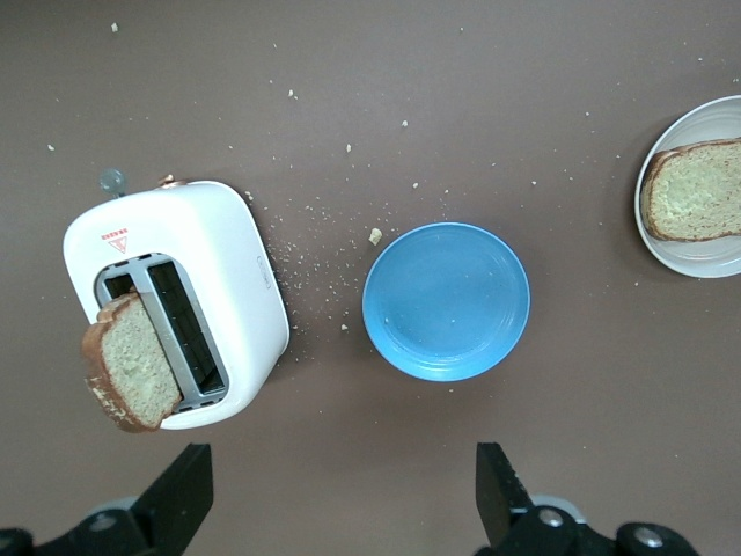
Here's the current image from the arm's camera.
Physically, between the blue plate at column 446, row 294 and the bread slice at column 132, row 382, the wider object is the blue plate.
the depth move for the blue plate at column 446, row 294 to reach the bread slice, relative to the camera, is closer
Since the bread slice won't move, the blue plate at column 446, row 294 must go to the left in the image to meet it.
With respect to the toaster, the blue plate at column 446, row 294 is positioned to the right in the frame.
Sliding the bread slice over to the blue plate at column 446, row 294 would move it in the image in this vertical direction: up.
The bread slice is the target; the vertical direction the toaster needs to travel in the image is down.
